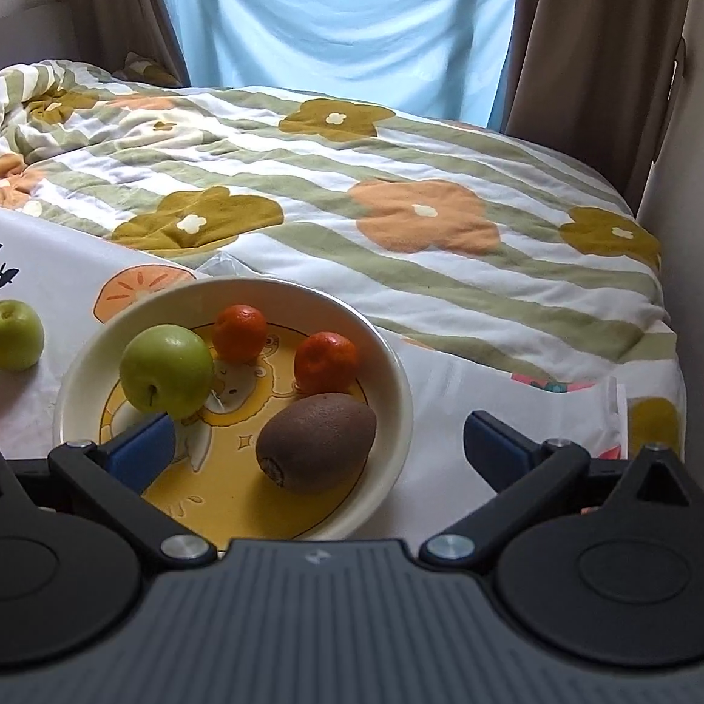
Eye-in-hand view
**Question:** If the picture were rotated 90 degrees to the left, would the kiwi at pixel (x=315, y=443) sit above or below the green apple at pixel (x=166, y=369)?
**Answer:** Above.

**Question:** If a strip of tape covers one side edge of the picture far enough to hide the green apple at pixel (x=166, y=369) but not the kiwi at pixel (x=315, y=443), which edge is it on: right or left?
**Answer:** Left.

